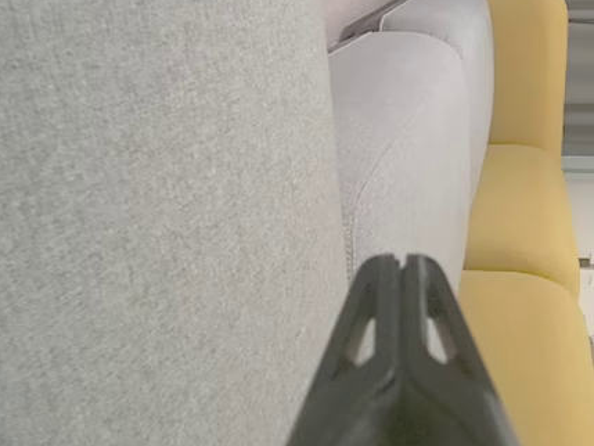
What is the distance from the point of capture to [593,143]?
3607 mm

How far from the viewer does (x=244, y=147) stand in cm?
28.1

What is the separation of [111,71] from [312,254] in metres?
0.191

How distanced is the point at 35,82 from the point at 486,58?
7.357ft

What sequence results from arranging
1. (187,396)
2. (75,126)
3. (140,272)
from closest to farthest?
(75,126)
(140,272)
(187,396)

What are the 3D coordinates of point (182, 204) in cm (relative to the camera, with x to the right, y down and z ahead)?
(-3.8, -0.6, 23.6)

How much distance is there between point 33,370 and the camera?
174 mm

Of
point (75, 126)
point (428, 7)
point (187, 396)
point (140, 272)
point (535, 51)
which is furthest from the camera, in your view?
point (535, 51)

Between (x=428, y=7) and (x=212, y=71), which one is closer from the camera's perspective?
(x=212, y=71)

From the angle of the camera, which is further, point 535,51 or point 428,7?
point 535,51

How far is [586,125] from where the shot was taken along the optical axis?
3.583 meters

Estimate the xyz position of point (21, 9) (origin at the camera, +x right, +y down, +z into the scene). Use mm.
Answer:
(-64, -50, 167)

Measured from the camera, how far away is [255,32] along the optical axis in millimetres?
294

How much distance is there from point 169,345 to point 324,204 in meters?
0.186

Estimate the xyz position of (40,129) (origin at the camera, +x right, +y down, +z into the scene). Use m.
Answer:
(-0.062, -0.023, 0.174)

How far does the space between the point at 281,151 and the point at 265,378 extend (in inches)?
4.11

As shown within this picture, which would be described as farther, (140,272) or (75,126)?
(140,272)

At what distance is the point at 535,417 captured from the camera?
3.879 ft

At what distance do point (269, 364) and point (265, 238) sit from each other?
5.6cm

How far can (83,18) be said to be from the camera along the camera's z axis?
18.8 centimetres

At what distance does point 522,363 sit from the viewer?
1339 mm

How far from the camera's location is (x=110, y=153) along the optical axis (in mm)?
198

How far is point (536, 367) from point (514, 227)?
2.302 ft
